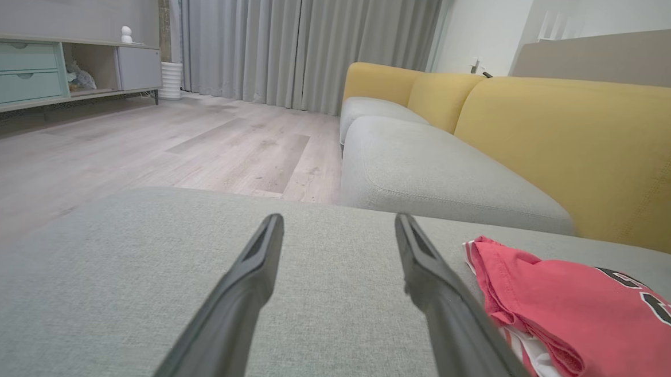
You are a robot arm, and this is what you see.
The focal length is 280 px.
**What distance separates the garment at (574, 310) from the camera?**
21.9cm.

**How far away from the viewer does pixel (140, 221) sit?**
32.2cm.

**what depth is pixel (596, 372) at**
16.2cm.

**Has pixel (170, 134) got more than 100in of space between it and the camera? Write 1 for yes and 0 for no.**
0

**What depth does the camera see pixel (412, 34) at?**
331.9cm.

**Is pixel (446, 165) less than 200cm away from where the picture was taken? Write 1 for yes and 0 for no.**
1

